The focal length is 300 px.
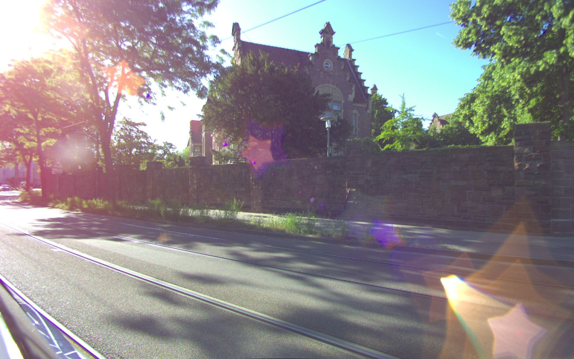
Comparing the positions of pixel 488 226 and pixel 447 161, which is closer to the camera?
pixel 488 226

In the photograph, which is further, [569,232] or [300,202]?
[300,202]

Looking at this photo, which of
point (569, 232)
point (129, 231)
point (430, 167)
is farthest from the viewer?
point (129, 231)

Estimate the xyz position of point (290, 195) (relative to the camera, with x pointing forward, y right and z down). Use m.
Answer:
(12.32, 0.32, 0.70)

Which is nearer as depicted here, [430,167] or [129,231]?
[430,167]

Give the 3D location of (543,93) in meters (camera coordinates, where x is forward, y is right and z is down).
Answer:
(14.61, 12.77, -4.04)

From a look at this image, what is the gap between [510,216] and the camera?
7832 millimetres

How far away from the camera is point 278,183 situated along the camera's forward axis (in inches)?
502

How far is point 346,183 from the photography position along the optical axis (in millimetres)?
10766

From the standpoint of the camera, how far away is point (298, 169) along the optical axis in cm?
1208

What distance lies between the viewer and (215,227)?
9.90 m

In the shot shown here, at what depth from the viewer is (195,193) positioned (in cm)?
1623

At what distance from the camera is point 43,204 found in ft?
73.4

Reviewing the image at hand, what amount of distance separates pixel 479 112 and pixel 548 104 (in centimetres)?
349

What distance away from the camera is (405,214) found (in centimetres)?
949

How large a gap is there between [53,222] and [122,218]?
2544mm

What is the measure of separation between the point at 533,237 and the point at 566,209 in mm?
1020

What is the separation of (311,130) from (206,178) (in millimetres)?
6782

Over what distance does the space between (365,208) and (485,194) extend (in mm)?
3454

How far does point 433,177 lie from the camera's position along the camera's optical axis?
29.5 ft

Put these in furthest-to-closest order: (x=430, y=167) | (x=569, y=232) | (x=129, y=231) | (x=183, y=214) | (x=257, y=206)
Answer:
(x=257, y=206)
(x=183, y=214)
(x=129, y=231)
(x=430, y=167)
(x=569, y=232)

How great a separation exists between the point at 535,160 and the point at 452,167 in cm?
185

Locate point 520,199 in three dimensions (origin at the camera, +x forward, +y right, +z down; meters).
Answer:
(7.67, 6.11, 0.54)
